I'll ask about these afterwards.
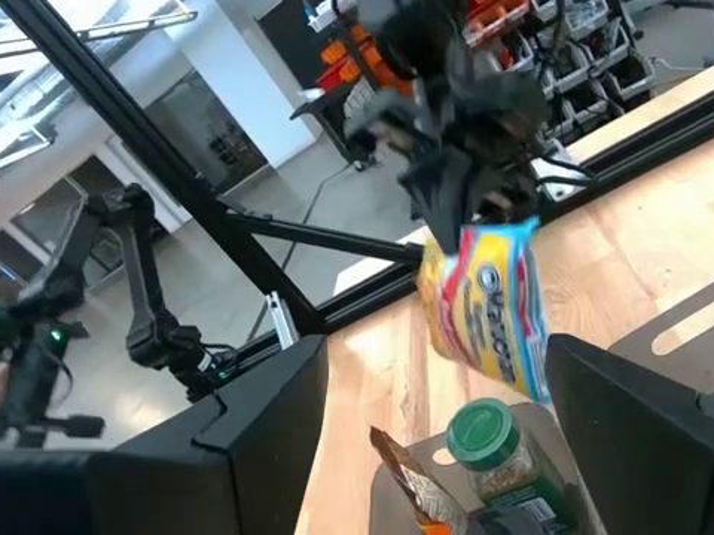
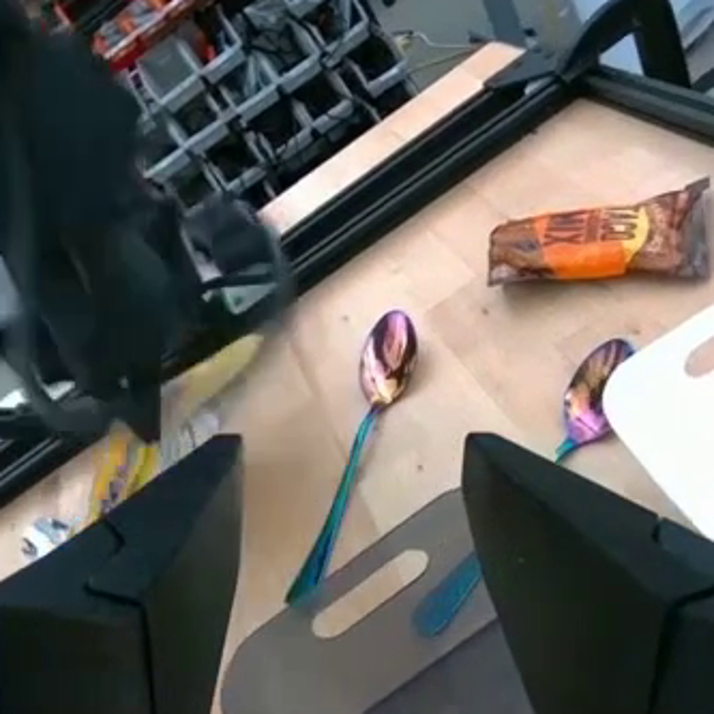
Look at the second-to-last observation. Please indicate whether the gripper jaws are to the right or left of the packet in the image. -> left
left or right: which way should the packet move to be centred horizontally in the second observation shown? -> left
